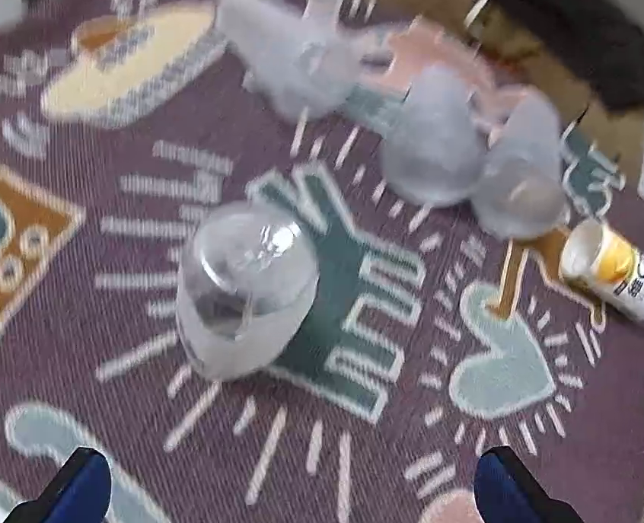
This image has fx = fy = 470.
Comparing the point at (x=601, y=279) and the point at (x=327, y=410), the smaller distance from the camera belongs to the point at (x=327, y=410).
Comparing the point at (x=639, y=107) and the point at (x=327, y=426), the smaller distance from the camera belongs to the point at (x=327, y=426).
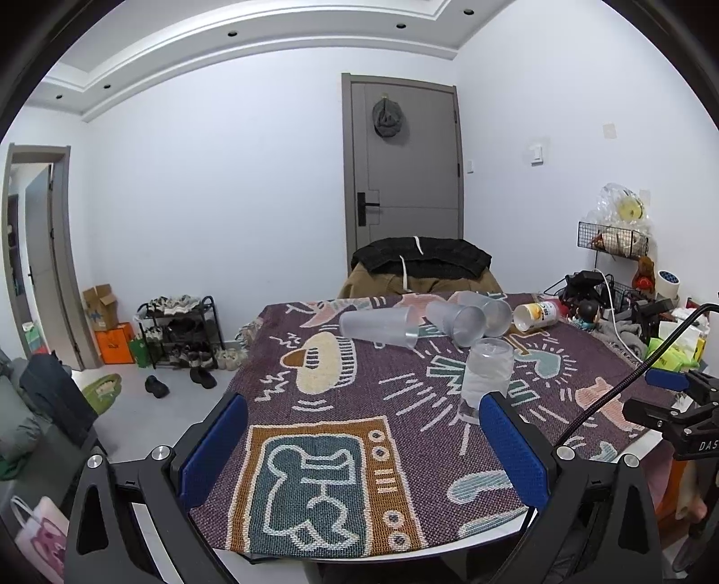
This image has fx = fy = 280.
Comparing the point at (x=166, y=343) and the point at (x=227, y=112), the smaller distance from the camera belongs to the point at (x=227, y=112).
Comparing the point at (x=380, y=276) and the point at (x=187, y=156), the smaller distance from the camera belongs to the point at (x=380, y=276).
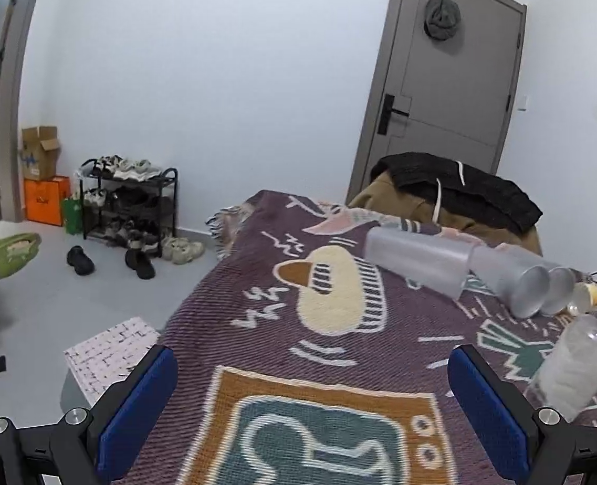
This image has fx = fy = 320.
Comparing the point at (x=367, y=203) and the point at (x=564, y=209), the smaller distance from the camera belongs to the point at (x=367, y=203).
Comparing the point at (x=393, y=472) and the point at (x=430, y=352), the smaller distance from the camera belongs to the point at (x=393, y=472).
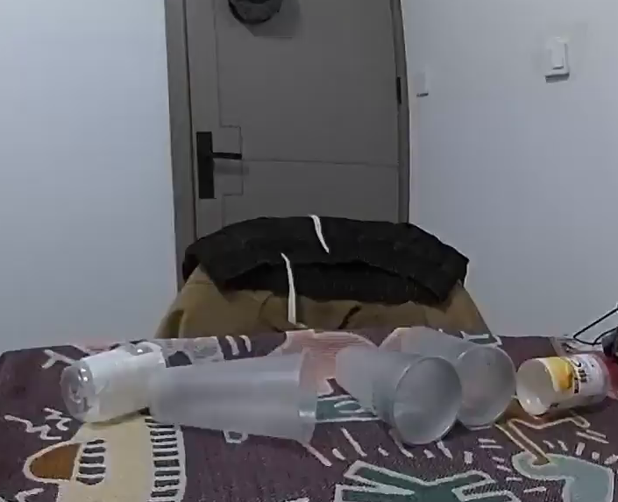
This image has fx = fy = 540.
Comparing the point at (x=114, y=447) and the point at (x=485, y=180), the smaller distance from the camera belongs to the point at (x=114, y=447).
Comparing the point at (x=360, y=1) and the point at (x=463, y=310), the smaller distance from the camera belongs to the point at (x=463, y=310).
